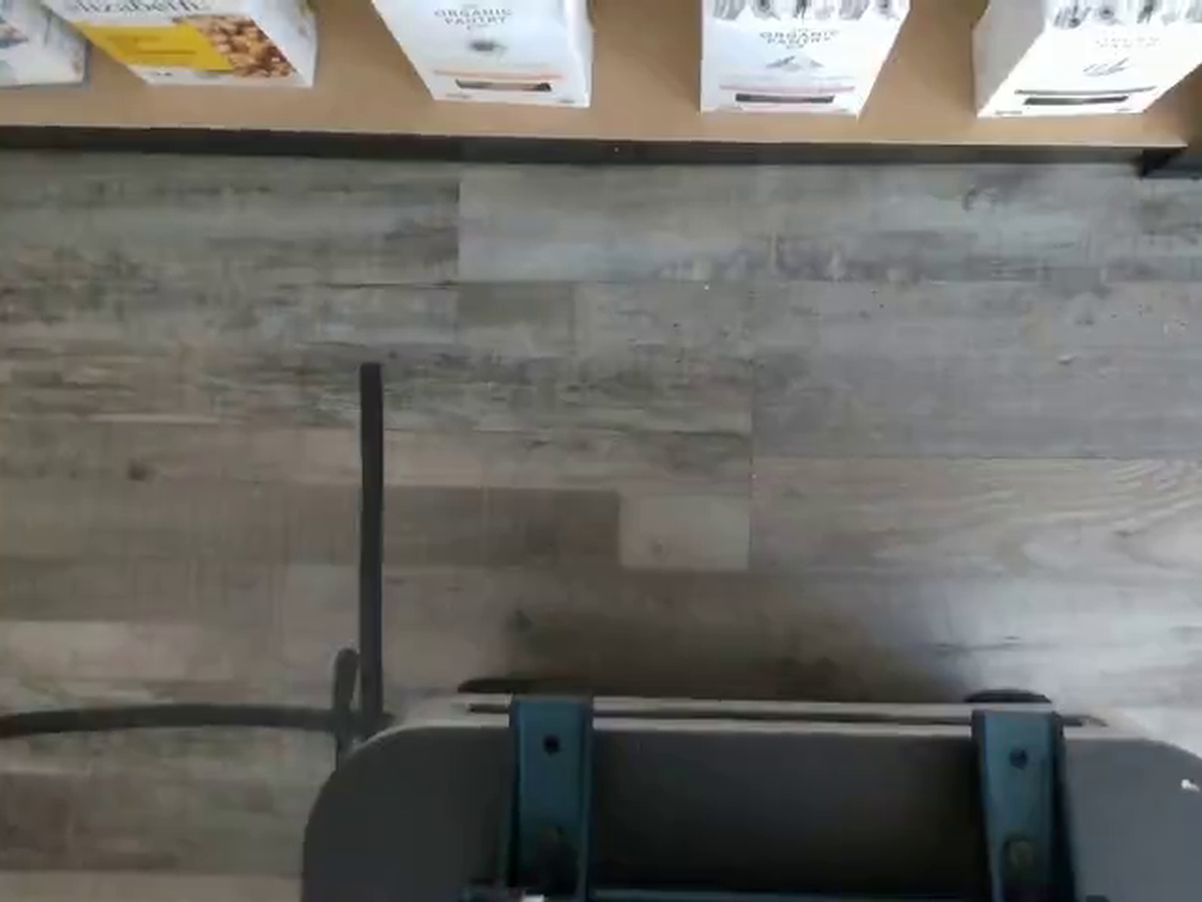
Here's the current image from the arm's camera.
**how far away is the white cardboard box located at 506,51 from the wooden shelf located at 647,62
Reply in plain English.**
approx 0.143m

